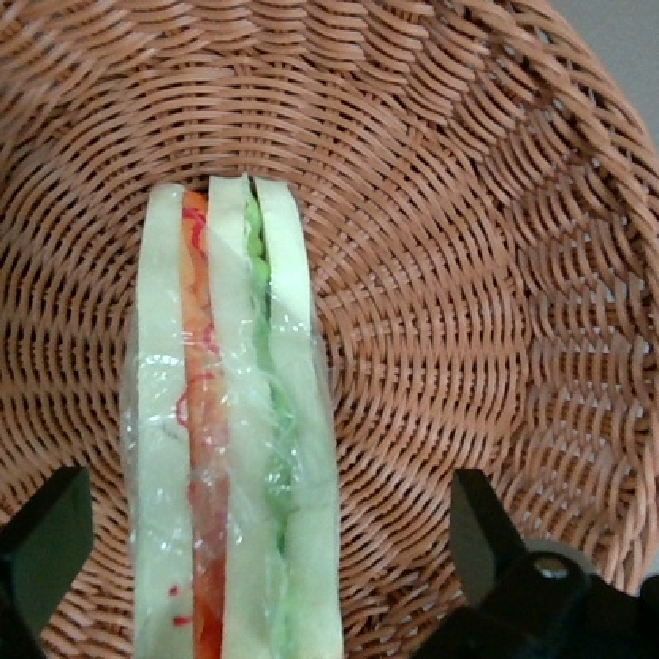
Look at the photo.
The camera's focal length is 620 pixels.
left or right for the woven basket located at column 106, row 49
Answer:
left
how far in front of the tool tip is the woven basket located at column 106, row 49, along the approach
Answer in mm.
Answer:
64 mm
